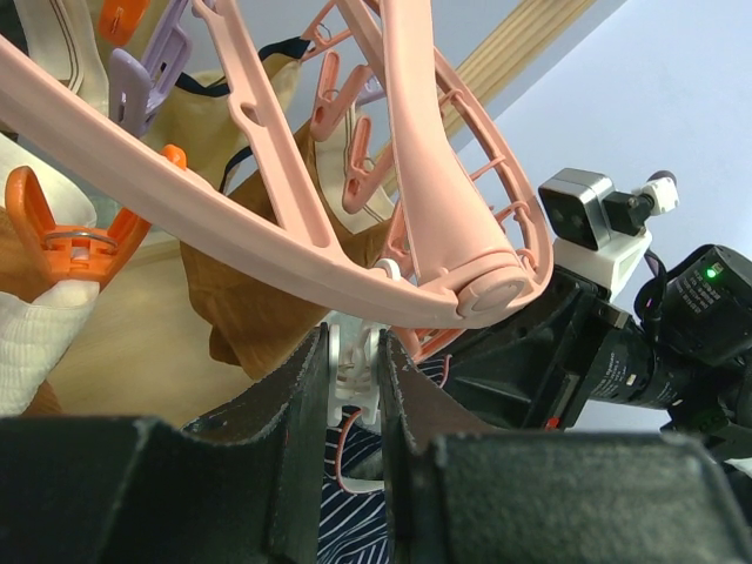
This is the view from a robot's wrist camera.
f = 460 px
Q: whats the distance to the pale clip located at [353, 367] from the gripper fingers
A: 0.4 inches
